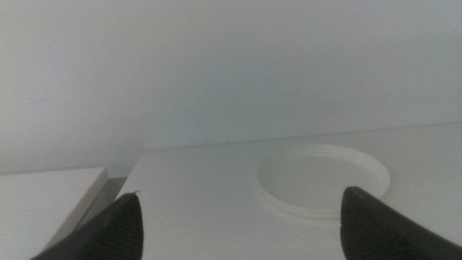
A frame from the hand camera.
(1) Estimate the camera's range to the white bowl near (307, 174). (in m) Number only.
Solution: 0.510
(2) How far do I need to slide sideways to line up with the white bowl (m)? Number only. Use signs: + is right.
Solution: 0.115
